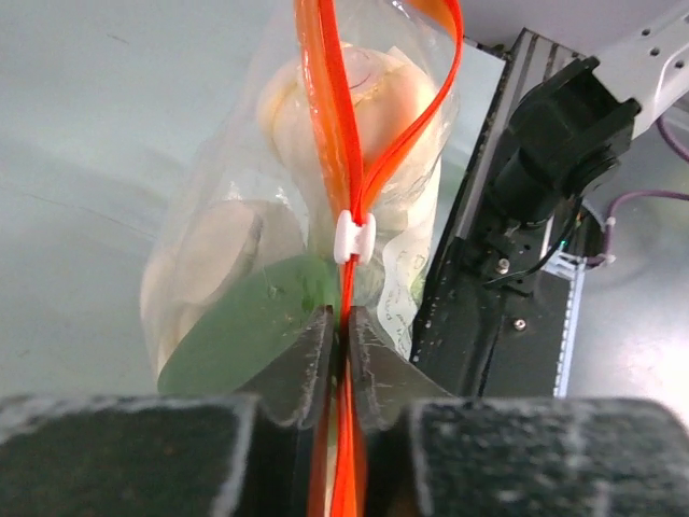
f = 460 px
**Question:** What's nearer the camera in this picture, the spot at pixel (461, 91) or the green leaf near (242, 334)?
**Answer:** I'd say the green leaf near (242, 334).

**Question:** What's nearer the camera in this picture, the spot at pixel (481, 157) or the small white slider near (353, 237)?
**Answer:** I'd say the small white slider near (353, 237).

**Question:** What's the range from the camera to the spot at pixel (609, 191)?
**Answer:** I'd estimate 507 mm.

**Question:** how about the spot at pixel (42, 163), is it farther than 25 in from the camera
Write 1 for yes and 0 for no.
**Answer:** 0

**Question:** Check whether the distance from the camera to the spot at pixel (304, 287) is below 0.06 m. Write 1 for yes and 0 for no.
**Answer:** 0

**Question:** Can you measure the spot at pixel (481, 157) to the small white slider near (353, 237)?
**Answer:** The distance is about 397 mm.

